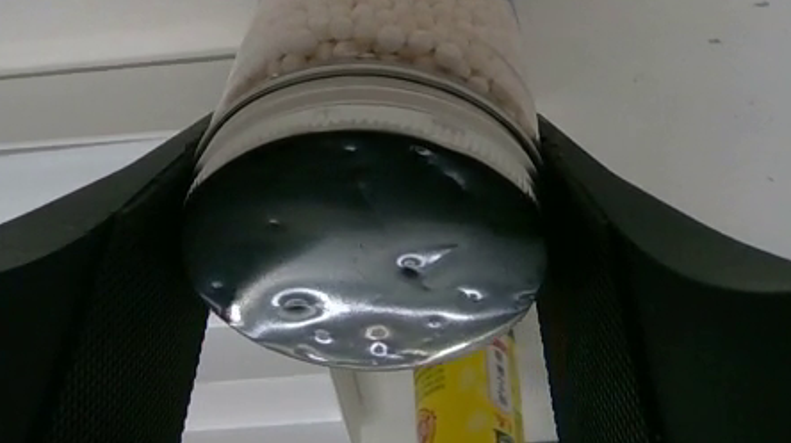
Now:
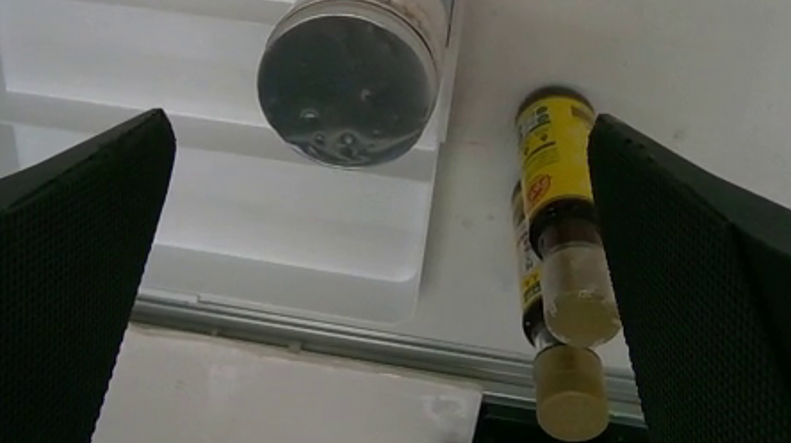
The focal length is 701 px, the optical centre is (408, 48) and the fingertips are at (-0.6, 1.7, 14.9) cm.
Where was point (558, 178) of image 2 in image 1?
[443, 423]
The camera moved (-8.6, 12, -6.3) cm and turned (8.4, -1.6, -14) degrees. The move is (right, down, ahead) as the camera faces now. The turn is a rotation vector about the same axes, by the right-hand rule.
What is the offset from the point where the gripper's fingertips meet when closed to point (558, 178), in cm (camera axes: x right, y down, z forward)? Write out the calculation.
In image 1: (443, 423)
Lens distortion: small
With the camera's turn undone = (443, 423) rotated by (-8.4, 1.6, 14) degrees = (353, 566)
Shift in y = 566 − 178 = 388 px
Pixels from centre = 566 − 48 = 518 px
Depth = (focal length × move down − pixels from centre × move ahead) / shift = (701 × 12 − 518 × (-6.3)) / 388 = (8412 − (-3263.4)) / 388 = 11675.4 / 388 = 30.1 cm
Right of the camera = (x − centre x) × depth / focal length = (558 − 408) × 30.1 / 701 = 6.4 cm
Down from the camera = (y − centre y) × depth / focal length = (178 − 48) × 30.1 / 701 = 5.6 cm
From the fingertips = (right, down, depth) − fingertips = (6.4, 5.6, 30.1) − (-0.6, 1.7, 14.9) = (7.0, 3.9, 15.2) cm
Between the fingers? no
